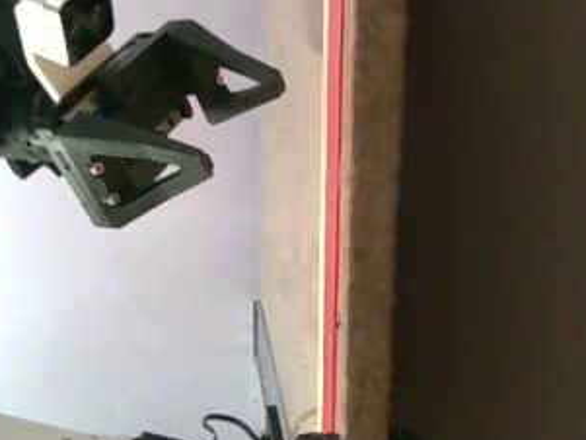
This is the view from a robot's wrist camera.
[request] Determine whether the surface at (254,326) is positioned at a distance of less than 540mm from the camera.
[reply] No.
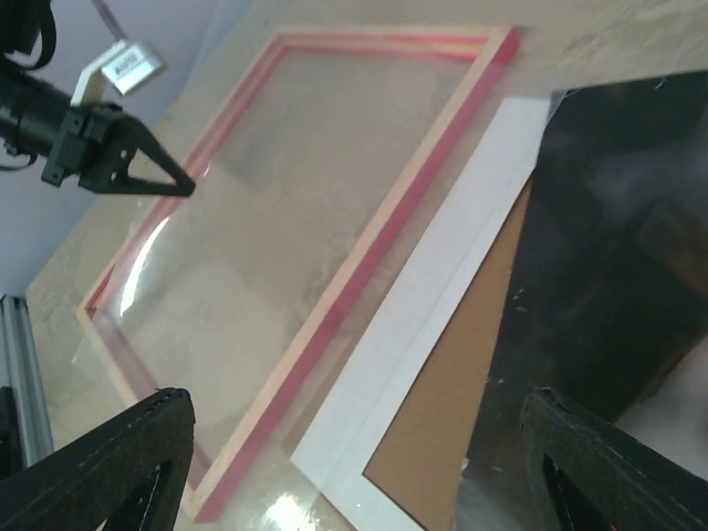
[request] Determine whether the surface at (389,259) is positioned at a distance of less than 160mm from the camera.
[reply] No.
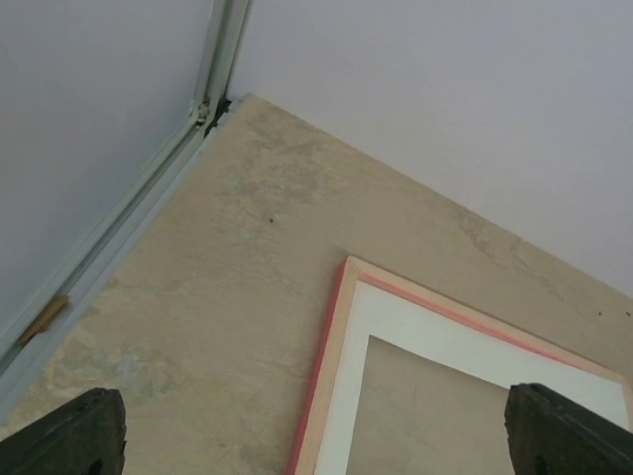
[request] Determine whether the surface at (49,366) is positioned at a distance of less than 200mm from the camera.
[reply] No.
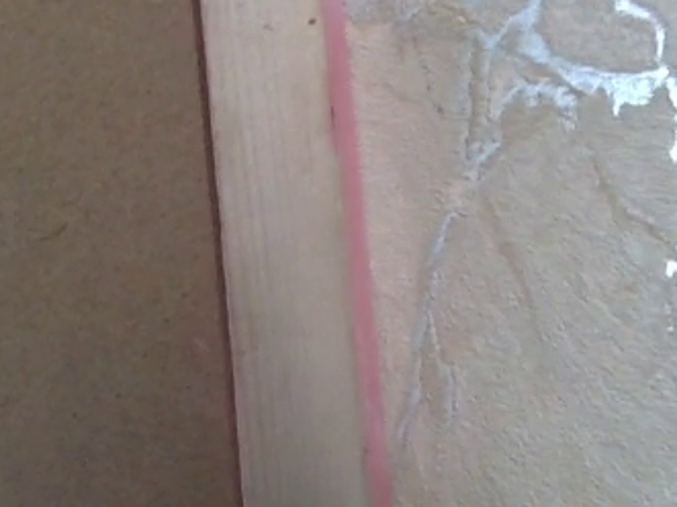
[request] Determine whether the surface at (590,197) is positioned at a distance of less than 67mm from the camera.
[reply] No.
